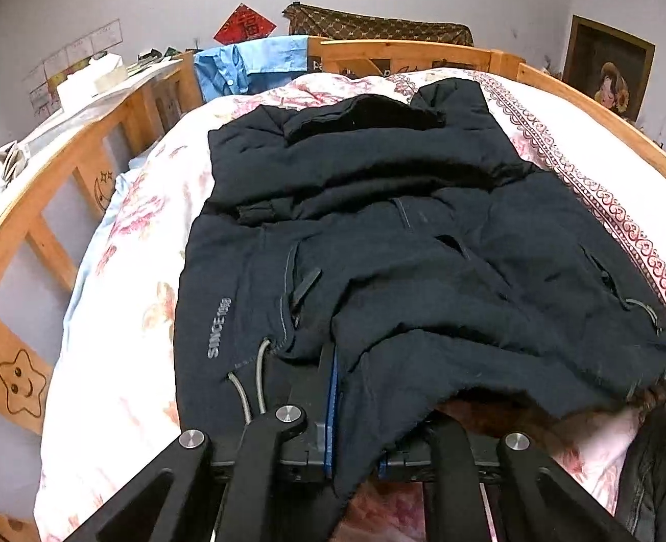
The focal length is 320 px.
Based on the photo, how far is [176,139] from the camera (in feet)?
1.693

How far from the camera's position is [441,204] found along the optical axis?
332 millimetres

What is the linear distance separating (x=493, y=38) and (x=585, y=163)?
7.955 ft

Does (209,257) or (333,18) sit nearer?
(209,257)

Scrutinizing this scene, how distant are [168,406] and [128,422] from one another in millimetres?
40

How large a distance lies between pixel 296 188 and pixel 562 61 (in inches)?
128.54

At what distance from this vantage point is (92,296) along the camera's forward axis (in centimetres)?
27.7

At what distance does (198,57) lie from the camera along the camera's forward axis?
0.890 meters

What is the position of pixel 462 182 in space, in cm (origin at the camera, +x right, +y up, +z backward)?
(16.9, 11.6, -37.5)

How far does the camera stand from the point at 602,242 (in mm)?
238

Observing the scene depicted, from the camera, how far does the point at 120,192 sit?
1.843ft

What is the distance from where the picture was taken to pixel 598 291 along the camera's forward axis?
0.181m

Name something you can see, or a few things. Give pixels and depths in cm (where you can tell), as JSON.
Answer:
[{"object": "floral bedcover", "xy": [109, 387], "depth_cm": 20.2}, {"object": "blue shirt", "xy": [245, 63], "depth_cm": 92.5}, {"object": "dark navy padded jacket", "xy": [399, 244]}, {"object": "wooden bed rail", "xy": [6, 244]}]

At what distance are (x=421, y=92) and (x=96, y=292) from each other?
23.33 inches

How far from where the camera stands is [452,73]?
1.791 feet

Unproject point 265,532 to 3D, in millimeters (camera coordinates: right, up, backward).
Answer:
(-14, -49, -43)

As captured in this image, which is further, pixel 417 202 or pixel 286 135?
pixel 286 135

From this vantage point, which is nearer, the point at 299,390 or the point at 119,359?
the point at 299,390
